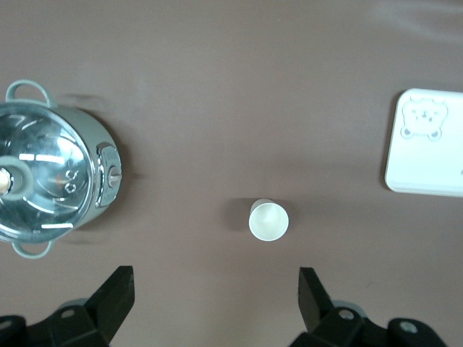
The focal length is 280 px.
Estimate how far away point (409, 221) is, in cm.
64.3
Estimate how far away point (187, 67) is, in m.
0.58
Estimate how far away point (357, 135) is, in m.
0.61
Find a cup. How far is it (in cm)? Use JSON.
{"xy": [269, 220], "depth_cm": 55.0}
